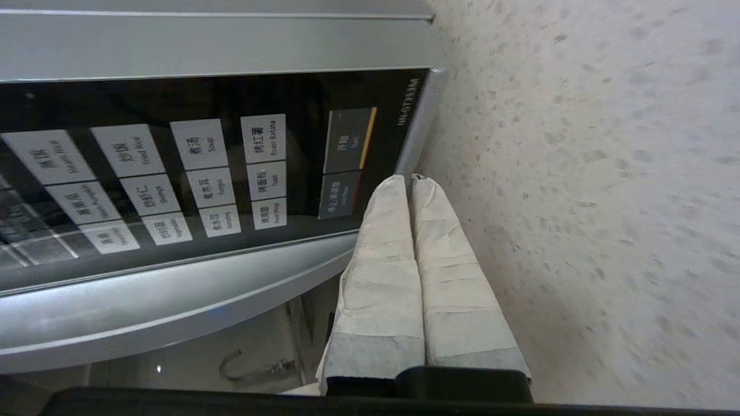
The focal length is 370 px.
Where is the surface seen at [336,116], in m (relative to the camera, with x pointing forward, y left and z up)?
(0.128, 0.012, 0.032)

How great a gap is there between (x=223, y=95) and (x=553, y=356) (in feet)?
0.485

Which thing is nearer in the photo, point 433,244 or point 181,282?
point 433,244

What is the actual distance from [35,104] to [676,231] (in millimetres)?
162

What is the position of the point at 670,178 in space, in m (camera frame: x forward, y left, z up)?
(0.090, -0.073, 0.008)

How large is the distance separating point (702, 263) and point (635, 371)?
0.137 ft

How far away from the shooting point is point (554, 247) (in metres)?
0.130

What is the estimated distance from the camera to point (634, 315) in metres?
0.106

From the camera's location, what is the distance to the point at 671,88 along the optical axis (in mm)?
86

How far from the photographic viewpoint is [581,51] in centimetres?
10.7

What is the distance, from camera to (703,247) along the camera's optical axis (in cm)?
8.7

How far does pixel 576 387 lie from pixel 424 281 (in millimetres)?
89

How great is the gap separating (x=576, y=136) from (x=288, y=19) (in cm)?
9.6

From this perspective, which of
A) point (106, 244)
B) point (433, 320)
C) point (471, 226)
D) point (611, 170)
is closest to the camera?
point (433, 320)

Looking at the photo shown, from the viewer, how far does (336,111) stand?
126 millimetres

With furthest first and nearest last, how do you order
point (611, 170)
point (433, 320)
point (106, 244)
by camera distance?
point (106, 244), point (611, 170), point (433, 320)

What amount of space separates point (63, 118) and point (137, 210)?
43 millimetres

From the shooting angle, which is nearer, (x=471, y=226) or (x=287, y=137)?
(x=287, y=137)

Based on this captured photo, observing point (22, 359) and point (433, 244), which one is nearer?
point (433, 244)

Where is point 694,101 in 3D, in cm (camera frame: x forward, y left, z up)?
(8.3, -7.2, 2.4)

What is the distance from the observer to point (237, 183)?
0.138 metres

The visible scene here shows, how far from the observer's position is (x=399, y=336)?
0.077 meters

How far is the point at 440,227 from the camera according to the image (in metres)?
0.105
